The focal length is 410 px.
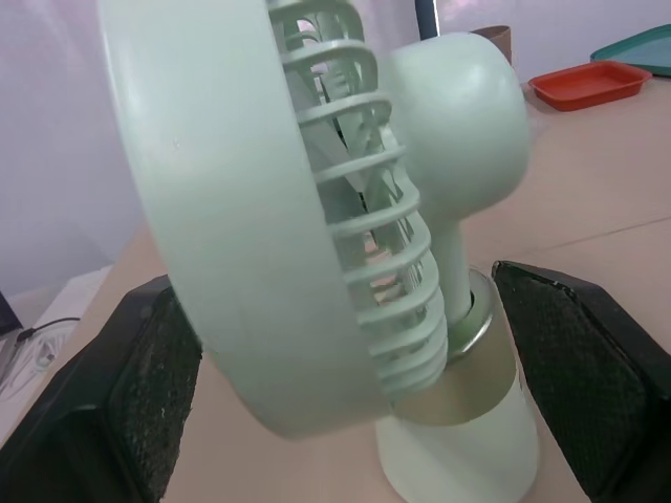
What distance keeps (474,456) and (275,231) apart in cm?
14.8

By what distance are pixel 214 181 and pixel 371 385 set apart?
0.038 m

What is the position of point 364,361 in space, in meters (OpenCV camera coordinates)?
(0.004, 0.016, 0.059)

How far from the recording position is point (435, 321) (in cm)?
7.5

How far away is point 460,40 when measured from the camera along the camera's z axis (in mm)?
96

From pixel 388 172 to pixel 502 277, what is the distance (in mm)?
44

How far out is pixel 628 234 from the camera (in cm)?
29.8

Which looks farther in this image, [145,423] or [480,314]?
[480,314]

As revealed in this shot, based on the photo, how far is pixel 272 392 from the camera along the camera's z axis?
0.060 m

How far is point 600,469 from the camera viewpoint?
0.212ft

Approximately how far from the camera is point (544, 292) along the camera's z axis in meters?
0.080

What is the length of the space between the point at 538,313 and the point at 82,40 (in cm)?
81.2

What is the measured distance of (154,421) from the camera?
6.5 centimetres

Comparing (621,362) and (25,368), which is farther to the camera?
(25,368)

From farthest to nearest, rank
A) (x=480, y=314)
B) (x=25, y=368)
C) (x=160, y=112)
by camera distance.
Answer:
1. (x=25, y=368)
2. (x=480, y=314)
3. (x=160, y=112)

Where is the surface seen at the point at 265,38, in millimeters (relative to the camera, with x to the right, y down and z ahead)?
(-10, -29, 57)

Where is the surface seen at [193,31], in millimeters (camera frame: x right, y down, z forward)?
(-20, -30, 57)

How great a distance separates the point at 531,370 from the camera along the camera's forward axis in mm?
86

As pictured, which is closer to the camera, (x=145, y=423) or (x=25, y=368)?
(x=145, y=423)

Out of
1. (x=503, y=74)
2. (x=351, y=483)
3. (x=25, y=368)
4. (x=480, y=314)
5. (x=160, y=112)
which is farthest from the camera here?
(x=25, y=368)

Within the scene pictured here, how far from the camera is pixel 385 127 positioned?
0.074 metres

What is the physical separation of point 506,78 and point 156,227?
7.9 cm
